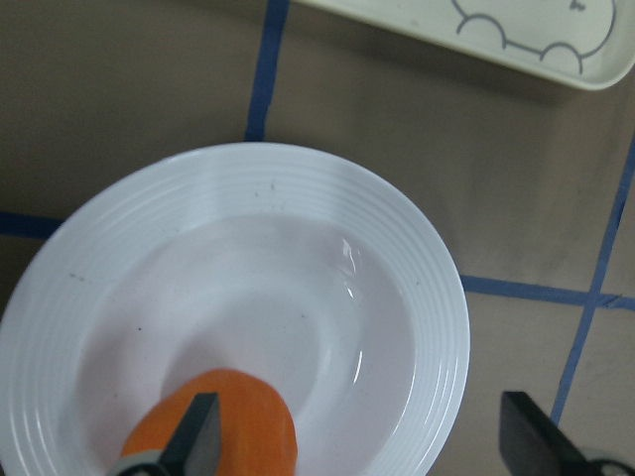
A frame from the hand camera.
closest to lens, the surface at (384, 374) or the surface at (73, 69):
the surface at (73, 69)
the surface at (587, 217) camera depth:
11.6 inches
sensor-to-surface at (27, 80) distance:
7.5 inches
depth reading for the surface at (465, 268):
10.9 inches
